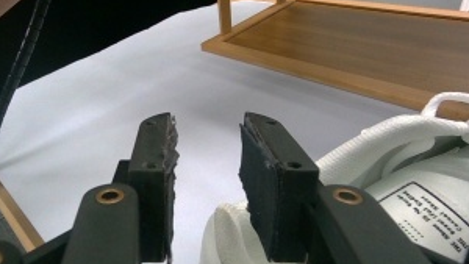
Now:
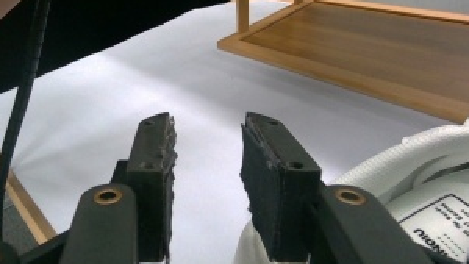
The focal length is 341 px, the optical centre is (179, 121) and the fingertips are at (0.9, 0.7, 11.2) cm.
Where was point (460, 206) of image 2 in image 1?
[420, 193]
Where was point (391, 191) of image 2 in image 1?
[359, 181]
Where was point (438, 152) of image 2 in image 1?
[396, 141]
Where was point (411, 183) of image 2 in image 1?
[380, 173]
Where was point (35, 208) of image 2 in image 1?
[20, 213]
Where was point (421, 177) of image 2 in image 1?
[388, 167]
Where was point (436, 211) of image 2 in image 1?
[399, 199]
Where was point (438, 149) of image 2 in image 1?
[395, 138]
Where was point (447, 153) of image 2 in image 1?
[406, 143]
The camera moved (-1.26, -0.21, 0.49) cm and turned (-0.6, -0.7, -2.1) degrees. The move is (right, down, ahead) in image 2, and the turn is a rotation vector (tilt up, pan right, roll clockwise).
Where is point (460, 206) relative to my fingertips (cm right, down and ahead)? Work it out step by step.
In image 1: (420, 193)
Lens distortion: small
Without the rotation = (420, 193) rotated by (0.6, 0.7, 2.1) degrees = (423, 199)
Parallax in x = 423 - 460 = -37 px
Pixels from centre = 423 - 179 = 244 px
Depth = (focal length · move right - pixels from centre · move ahead) / parallax = (341 · (-1.26) - 244 · 0.49) / (-37) = (-429.66 - 119.56) / (-37) = -549.22 / (-37) = 14.8 cm
Right of the camera = (x - centre x) · depth / focal length = (460 - 179) · 14.8 / 341 = 12.2 cm
Down from the camera = (y - centre y) · depth / focal length = (206 - 121) · 14.8 / 341 = 3.7 cm
Offset = (right, down, depth) - fingertips = (12.2, 3.7, 14.8) - (0.9, 0.7, 11.2) = (11.3, 3.0, 3.6) cm
Would closing now pinch that exact spot? no
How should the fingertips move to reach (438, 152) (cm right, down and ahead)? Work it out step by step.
In image 1: (396, 141)
Lens distortion: small
Without the rotation = (396, 141) rotated by (0.6, 0.7, 2.1) degrees = (401, 146)
Parallax in x = 401 - 438 = -37 px
Pixels from centre = 401 - 179 = 222 px
Depth = (focal length · move right - pixels from centre · move ahead) / parallax = (341 · (-1.26) - 222 · 0.49) / (-37) = (-429.66 - 108.78) / (-37) = -538.44 / (-37) = 14.6 cm
Right of the camera = (x - centre x) · depth / focal length = (438 - 179) · 14.6 / 341 = 11.1 cm
Down from the camera = (y - centre y) · depth / focal length = (152 - 121) · 14.6 / 341 = 1.3 cm
Offset = (right, down, depth) - fingertips = (11.1, 1.3, 14.6) - (0.9, 0.7, 11.2) = (10.2, 0.6, 3.4) cm
Would closing now pinch that exact spot? no
